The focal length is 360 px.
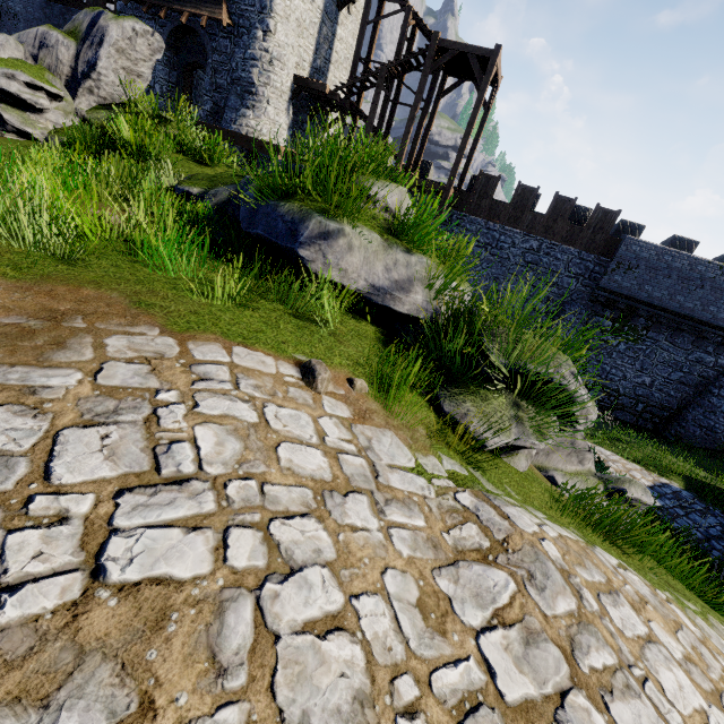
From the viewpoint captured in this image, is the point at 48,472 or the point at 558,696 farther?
the point at 558,696

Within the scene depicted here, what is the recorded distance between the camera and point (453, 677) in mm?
1435

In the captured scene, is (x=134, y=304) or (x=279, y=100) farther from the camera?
(x=279, y=100)

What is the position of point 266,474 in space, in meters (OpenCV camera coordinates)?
(-0.48, 0.56, 1.81)

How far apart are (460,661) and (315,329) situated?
284 centimetres

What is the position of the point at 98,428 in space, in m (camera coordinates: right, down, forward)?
(-1.22, 0.31, 1.68)

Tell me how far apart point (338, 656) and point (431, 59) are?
73.9ft

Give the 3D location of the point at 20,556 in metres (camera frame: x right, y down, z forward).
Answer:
(-1.08, 0.62, 1.15)

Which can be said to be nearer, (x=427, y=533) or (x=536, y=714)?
(x=536, y=714)

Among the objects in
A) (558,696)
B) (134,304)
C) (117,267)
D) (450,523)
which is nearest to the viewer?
(558,696)

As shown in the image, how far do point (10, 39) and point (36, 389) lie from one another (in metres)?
12.8

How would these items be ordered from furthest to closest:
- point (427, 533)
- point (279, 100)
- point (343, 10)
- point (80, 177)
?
point (343, 10), point (279, 100), point (80, 177), point (427, 533)

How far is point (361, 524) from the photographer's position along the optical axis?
189 cm

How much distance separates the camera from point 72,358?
2.05 metres

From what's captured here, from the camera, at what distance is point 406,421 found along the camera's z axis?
3.31m

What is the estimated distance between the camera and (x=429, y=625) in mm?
1586

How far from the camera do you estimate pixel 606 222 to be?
1800cm

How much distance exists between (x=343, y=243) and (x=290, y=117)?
2020cm

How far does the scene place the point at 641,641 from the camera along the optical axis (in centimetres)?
212

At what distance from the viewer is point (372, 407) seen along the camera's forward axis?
312cm

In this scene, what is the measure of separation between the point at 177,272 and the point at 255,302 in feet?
2.75

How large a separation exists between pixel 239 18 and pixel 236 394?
2315cm

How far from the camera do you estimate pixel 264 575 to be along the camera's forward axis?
136 centimetres
